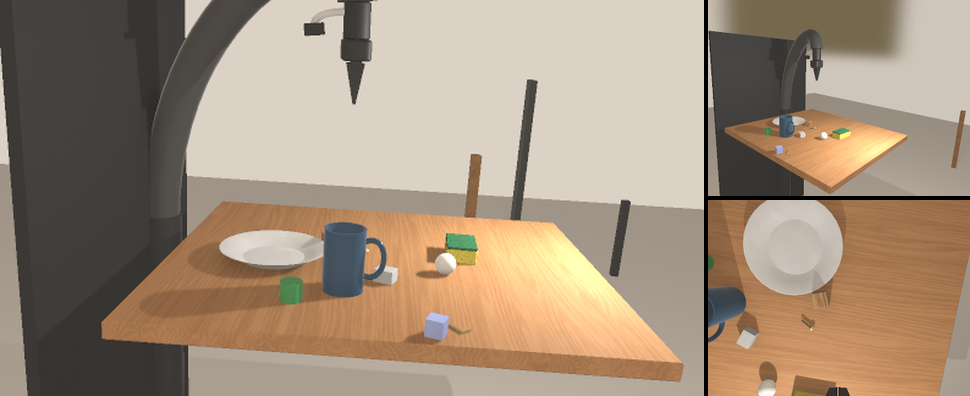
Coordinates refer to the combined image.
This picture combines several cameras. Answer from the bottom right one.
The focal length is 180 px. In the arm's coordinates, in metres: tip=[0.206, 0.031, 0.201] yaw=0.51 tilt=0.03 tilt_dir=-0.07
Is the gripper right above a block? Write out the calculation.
Block: at (820, 299)
Going straight down, the gripper lands at: (835, 312)
Offset right in the image ~ -0.032 m
Offset up in the image ~ 0.034 m
Image right, in the arm's axes = (cos(yaw), sin(yaw)) = (cos(0.51), sin(0.51)) = (0.873, 0.488)
Image up, in the arm's axes = (-sin(yaw), cos(yaw)) = (-0.488, 0.873)
Move = offset right * image right + offset up * image up = -0.032 * (0.873, 0.488) + 0.034 * (-0.488, 0.873) = (-0.045, 0.014) m
Goal = tip + move = (0.206, 0.031) + (-0.045, 0.014) = (0.161, 0.045) m
Distance to move = sqrt((-0.045)**2 + 0.014**2) = 0.047 m
Lined up (within 0.02 m)? 0.047 >= 0.02, so no
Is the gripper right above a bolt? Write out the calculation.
Bolt: at (808, 325)
Going straight down, the gripper lands at: (835, 312)
Offset right in the image ~ -0.062 m
Offset up in the image ~ -0.028 m
Image right, in the arm's axes = (cos(yaw), sin(yaw)) = (cos(0.51), sin(0.51)) = (0.873, 0.488)
Image up, in the arm's axes = (-sin(yaw), cos(yaw)) = (-0.488, 0.873)
Move = offset right * image right + offset up * image up = -0.062 * (0.873, 0.488) + (-0.028) * (-0.488, 0.873) = (-0.040, -0.055) m
Goal = tip + move = (0.206, 0.031) + (-0.040, -0.055) = (0.166, -0.024) m
Distance to move = sqrt((-0.040)**2 + (-0.055)**2) = 0.068 m
Lined up (within 0.02 m)? 0.068 >= 0.02, so no
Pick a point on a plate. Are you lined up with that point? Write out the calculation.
Plate: at (793, 245)
Going straight down, the gripper lands at: (835, 312)
Offset right in the image ~ -0.093 m
Offset up in the image ~ 0.151 m
Image right, in the arm's axes = (cos(yaw), sin(yaw)) = (cos(0.51), sin(0.51)) = (0.873, 0.488)
Image up, in the arm's axes = (-sin(yaw), cos(yaw)) = (-0.488, 0.873)
Move = offset right * image right + offset up * image up = -0.093 * (0.873, 0.488) + 0.151 * (-0.488, 0.873) = (-0.155, 0.086) m
Goal = tip + move = (0.206, 0.031) + (-0.155, 0.086) = (0.051, 0.117) m
Distance to move = sqrt((-0.155)**2 + 0.086**2) = 0.177 m
Lined up (within 0.02 m)? 0.177 >= 0.02, so no
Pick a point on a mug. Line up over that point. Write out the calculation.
Mug: at (724, 307)
Going straight down, the gripper lands at: (835, 312)
Offset right in the image ~ -0.204 m
Offset up in the image ~ 0.027 m
Image right, in the arm's axes = (cos(yaw), sin(yaw)) = (cos(0.51), sin(0.51)) = (0.873, 0.488)
Image up, in the arm's axes = (-sin(yaw), cos(yaw)) = (-0.488, 0.873)
Move = offset right * image right + offset up * image up = -0.204 * (0.873, 0.488) + 0.027 * (-0.488, 0.873) = (-0.191, -0.076) m
Goal = tip + move = (0.206, 0.031) + (-0.191, -0.076) = (0.015, -0.045) m
Distance to move = sqrt((-0.191)**2 + (-0.076)**2) = 0.206 m
Lined up already (within 0.02 m)? 0.206 >= 0.02, so no
